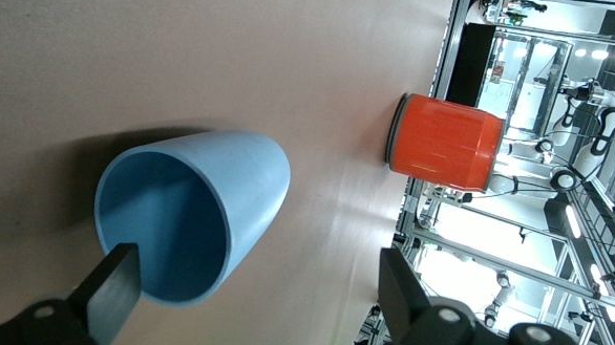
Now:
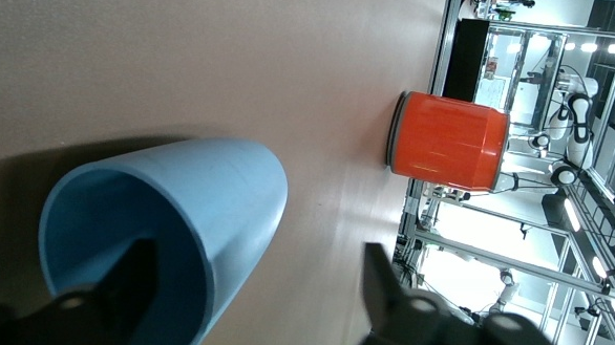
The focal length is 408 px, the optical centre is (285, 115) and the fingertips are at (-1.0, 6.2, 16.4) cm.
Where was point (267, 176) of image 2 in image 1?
[274, 164]
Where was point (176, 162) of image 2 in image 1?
[205, 148]
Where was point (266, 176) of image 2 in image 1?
[273, 164]
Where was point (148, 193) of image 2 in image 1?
[182, 173]
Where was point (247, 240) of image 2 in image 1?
[256, 213]
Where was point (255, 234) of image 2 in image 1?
[262, 209]
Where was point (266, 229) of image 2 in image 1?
[271, 206]
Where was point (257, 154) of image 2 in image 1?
[267, 145]
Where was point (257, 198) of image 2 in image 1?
[266, 181]
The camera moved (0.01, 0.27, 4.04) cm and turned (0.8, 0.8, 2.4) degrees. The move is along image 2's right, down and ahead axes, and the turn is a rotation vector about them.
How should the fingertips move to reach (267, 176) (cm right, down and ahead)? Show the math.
Match in image 1: (274, 164)
Lens distortion: small
Without the rotation = (274, 164) rotated by (-0.8, -0.8, -2.4) degrees = (270, 170)
Disparity in y = 170 − 176 = -6 px, too small to triangulate
Depth by eye ≈ 19.3 cm
Right of the camera = (x − centre x) × depth / focal length = (267 − 285) × 19.3 / 408 = -0.9 cm
Down from the camera = (y − centre y) × depth / focal length = (176 − 115) × 19.3 / 408 = 2.9 cm
Offset = (right, down, depth) − fingertips = (-0.9, 2.9, 19.3) − (-1.0, 6.2, 16.4) = (0.1, -3.3, 2.9) cm
If I closed now, would that point be between the fingertips? no
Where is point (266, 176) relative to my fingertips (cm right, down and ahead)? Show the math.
Match in image 1: (273, 164)
Lens distortion: small
Without the rotation = (273, 164) rotated by (-0.8, -0.8, -2.4) degrees = (269, 170)
Disparity in y = 170 − 176 = -6 px, too small to triangulate
Depth by eye ≈ 19.3 cm
Right of the camera = (x − centre x) × depth / focal length = (266 − 285) × 19.3 / 408 = -0.9 cm
Down from the camera = (y − centre y) × depth / focal length = (176 − 115) × 19.3 / 408 = 2.9 cm
Offset = (right, down, depth) − fingertips = (-0.9, 2.9, 19.3) − (-1.0, 6.2, 16.4) = (0.1, -3.3, 2.9) cm
If I closed now, would that point be between the fingertips? no
